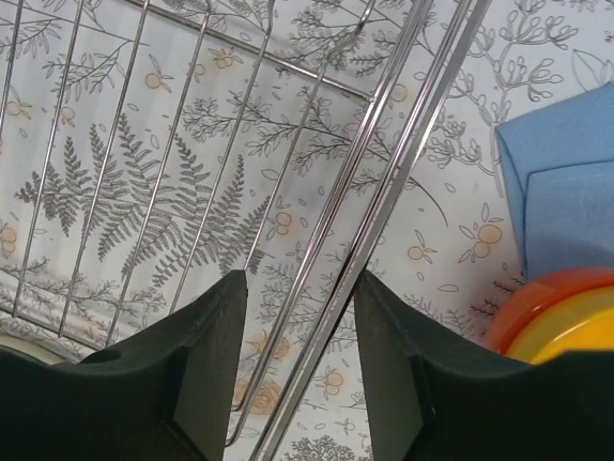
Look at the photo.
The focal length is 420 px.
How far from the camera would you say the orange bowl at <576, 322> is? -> 16.1 centimetres.
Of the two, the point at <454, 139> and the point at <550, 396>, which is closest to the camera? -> The point at <550, 396>.
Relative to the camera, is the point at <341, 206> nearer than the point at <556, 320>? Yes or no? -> No.
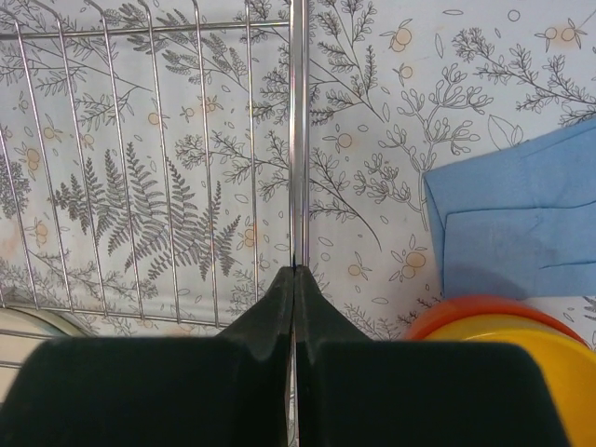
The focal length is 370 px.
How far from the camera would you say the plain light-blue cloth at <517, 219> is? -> 22.8 centimetres.
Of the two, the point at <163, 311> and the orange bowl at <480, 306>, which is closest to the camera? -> The orange bowl at <480, 306>.
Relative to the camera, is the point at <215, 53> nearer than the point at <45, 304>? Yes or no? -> Yes.
